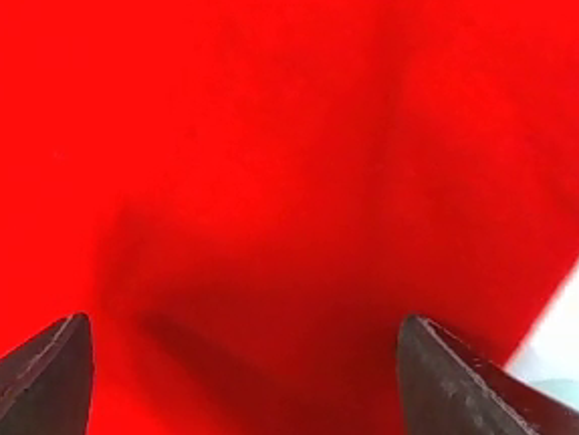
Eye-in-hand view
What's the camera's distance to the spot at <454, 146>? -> ~0.140 meters.
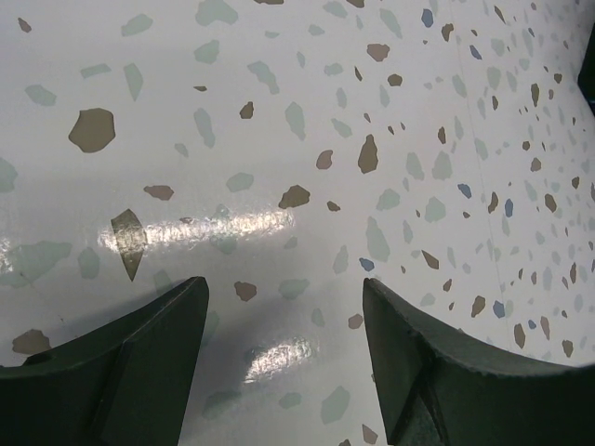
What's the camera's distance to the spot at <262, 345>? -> ~0.164 meters.
